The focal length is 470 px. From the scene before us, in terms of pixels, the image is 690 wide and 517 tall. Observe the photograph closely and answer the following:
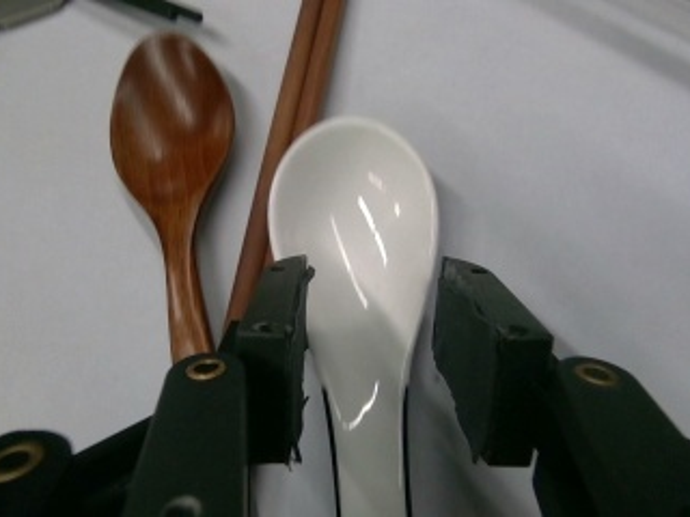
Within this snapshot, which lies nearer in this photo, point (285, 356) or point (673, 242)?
point (285, 356)

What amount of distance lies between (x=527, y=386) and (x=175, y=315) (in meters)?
0.09

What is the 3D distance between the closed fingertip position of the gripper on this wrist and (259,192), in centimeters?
4.7

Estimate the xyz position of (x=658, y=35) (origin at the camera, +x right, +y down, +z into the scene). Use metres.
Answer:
(0.095, -0.068, 0.146)

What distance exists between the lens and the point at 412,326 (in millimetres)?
97

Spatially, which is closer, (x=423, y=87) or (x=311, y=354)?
(x=311, y=354)

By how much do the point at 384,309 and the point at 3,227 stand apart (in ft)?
0.45

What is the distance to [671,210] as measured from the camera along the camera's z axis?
0.396 ft

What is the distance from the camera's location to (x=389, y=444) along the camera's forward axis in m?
0.09

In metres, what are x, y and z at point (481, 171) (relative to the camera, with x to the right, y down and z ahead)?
(0.038, -0.025, 0.134)

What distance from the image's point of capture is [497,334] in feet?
0.23

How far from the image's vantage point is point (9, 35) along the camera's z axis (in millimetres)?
200

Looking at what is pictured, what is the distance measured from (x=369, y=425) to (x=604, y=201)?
85 millimetres

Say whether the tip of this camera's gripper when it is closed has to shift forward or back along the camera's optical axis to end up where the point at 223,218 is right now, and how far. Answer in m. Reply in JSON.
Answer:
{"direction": "forward", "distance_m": 0.029}

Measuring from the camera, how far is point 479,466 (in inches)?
4.01

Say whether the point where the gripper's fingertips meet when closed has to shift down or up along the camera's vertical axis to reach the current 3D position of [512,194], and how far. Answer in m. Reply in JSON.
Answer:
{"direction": "up", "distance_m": 0.024}

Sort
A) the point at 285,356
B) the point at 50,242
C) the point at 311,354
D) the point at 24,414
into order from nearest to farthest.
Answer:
the point at 285,356
the point at 311,354
the point at 24,414
the point at 50,242

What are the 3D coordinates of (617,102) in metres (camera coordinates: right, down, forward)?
(0.078, -0.045, 0.137)

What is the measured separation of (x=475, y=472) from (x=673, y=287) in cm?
6.4

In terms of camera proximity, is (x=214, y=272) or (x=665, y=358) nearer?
(x=665, y=358)

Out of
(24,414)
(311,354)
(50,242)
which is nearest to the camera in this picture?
(311,354)

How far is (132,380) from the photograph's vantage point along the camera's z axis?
12.2cm

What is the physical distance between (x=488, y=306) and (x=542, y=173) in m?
0.07

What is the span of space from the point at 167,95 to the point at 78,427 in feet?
0.32

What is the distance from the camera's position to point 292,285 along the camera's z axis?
0.09 metres

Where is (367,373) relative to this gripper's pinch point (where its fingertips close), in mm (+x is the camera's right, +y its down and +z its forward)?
(1, 17, -18)

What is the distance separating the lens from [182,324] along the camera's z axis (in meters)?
0.12
